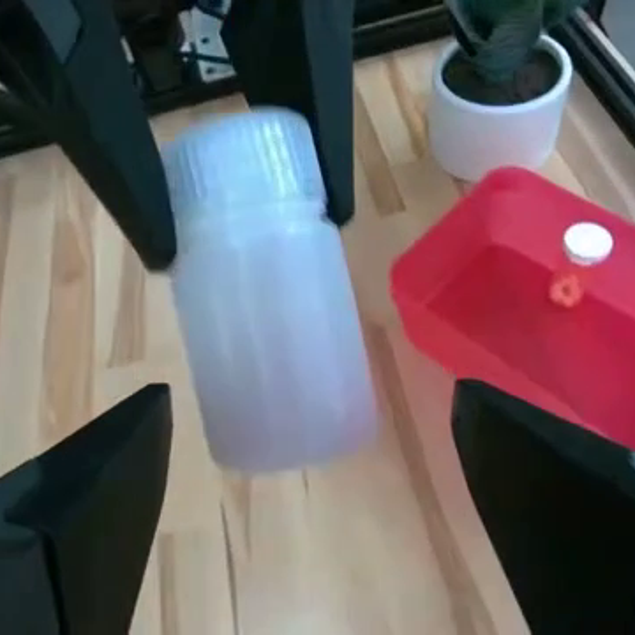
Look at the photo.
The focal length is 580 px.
Can you tell me how I should move the hand, sideways, vertically and forward or back, to get to the white plant pot at x=505, y=80? [centimetres]
right by 16.0, then up by 7.0, then forward by 35.6
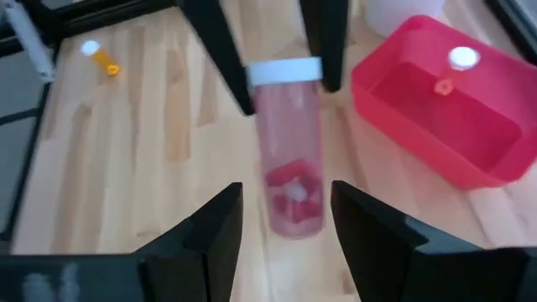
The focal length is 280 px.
Can you tell me how I should move the hand, sideways, vertically and forward or back, to get to the bottle? [centimetres]
right by 19.6, then up by 4.7, then forward by 21.0
